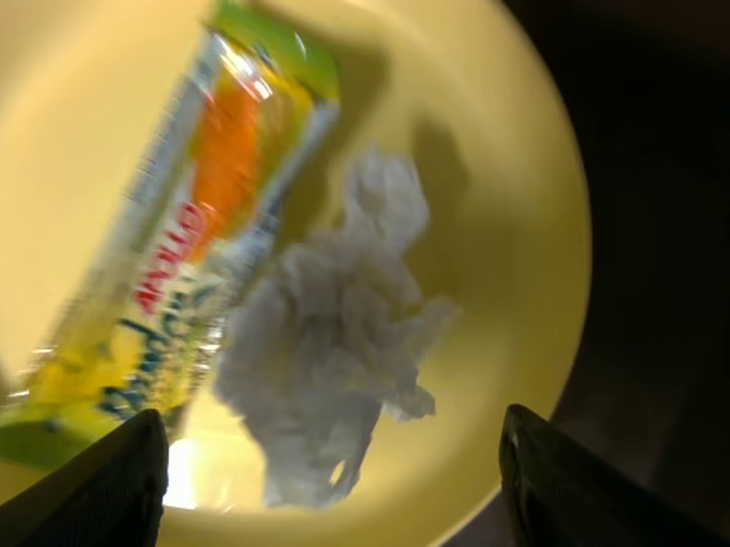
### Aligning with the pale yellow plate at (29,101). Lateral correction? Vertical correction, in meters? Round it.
left: 0.09 m / up: 0.06 m

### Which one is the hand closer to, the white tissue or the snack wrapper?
the white tissue

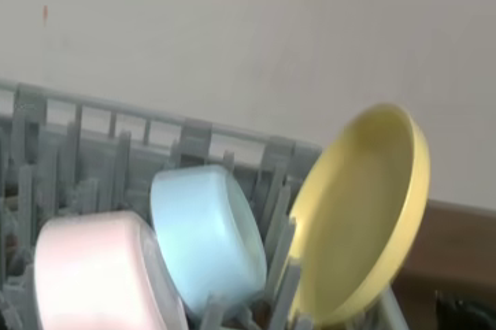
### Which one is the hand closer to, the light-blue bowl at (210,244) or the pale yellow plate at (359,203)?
the light-blue bowl

